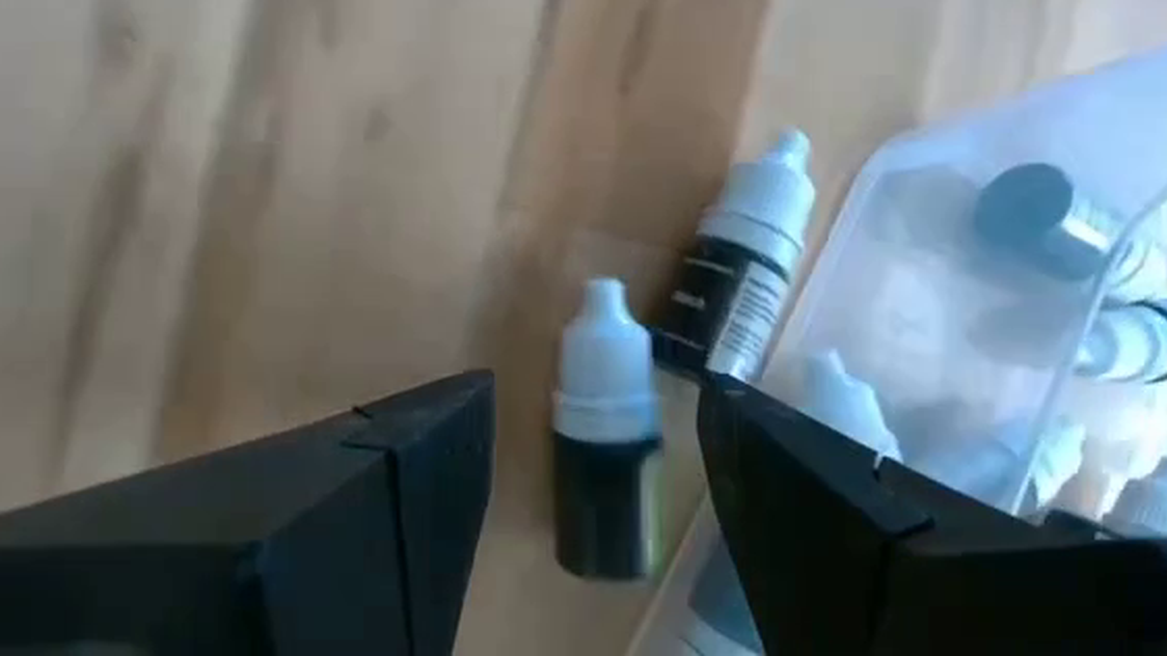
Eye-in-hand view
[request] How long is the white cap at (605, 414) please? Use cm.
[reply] ~2.4cm.
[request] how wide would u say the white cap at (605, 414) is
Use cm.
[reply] ~1.4cm.
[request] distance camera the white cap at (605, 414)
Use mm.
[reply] ~100mm.
